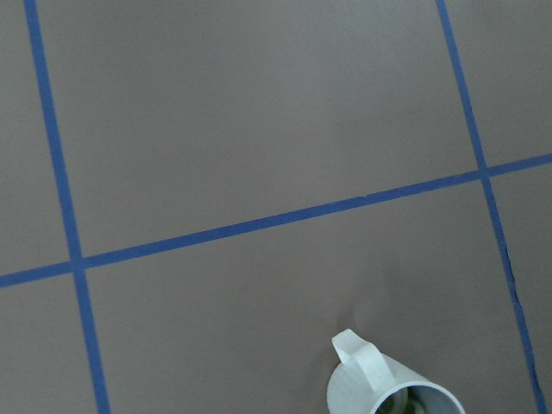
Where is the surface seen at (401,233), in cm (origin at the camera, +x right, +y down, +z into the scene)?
(12.4, 2.4, 39.7)

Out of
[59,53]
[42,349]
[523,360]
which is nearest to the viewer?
[42,349]

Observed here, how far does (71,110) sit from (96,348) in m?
0.21

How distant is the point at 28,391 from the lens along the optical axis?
1.086 feet

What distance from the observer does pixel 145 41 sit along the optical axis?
1.219 feet

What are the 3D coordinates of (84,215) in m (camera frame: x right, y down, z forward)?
(-0.167, 0.005, 0.350)

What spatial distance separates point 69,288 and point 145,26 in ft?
0.81

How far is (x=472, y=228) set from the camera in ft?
1.34

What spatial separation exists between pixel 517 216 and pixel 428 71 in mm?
178

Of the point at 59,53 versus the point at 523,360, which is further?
the point at 523,360

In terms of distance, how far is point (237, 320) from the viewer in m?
0.36

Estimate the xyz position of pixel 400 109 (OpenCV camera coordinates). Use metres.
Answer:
(0.126, -0.101, 0.408)

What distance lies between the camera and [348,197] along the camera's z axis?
1.283 feet

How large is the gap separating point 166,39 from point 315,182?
0.19 metres

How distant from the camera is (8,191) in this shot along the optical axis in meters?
0.34

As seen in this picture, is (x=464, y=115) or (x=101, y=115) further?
(x=464, y=115)

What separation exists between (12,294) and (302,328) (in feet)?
0.82

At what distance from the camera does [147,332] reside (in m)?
0.35

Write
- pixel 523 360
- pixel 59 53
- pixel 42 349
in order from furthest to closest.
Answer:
pixel 523 360
pixel 59 53
pixel 42 349

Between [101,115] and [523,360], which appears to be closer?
[101,115]

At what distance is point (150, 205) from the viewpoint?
36.0 cm

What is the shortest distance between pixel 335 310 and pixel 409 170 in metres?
0.16

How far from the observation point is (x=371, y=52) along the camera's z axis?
16.04 inches
